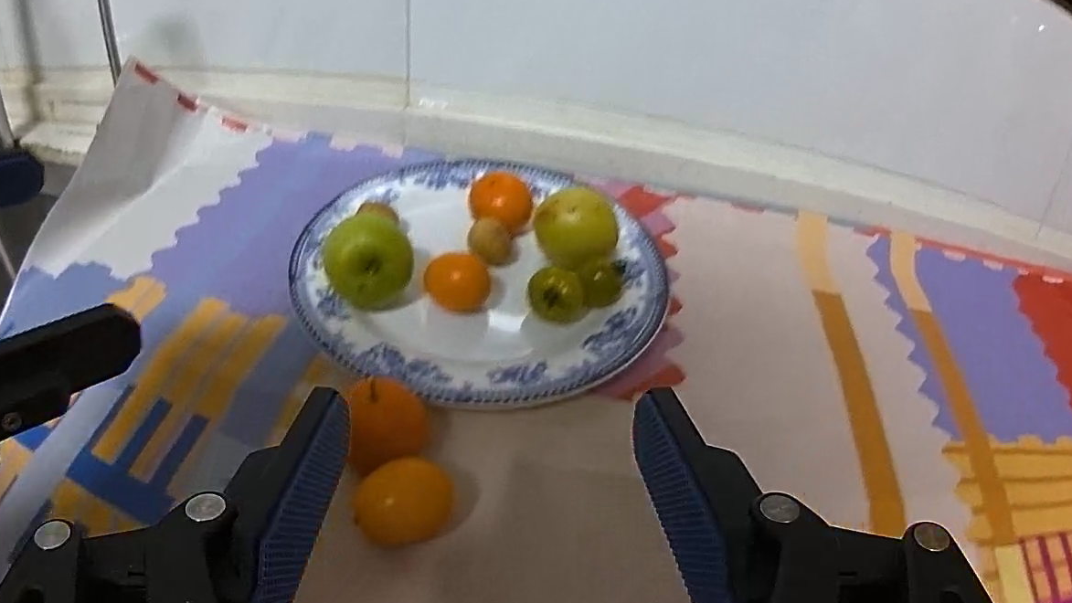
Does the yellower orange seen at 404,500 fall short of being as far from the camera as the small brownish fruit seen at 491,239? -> yes
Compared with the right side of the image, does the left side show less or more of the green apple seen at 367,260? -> more
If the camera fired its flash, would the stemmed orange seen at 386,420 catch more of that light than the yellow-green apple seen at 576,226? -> yes
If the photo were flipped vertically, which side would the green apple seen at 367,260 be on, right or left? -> left
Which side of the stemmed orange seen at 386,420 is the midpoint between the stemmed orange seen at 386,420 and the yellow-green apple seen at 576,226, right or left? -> right
